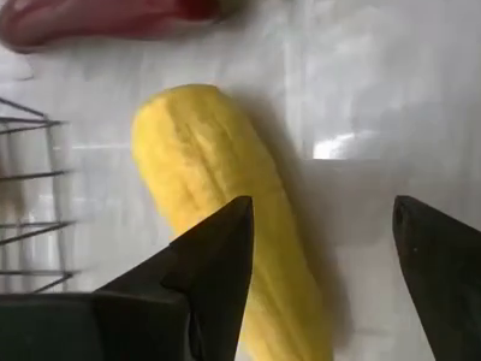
Which is closest to the pincers, the dark red pepper at (x=116, y=0) or the yellow corn cob at (x=219, y=193)?
Nearer: the yellow corn cob
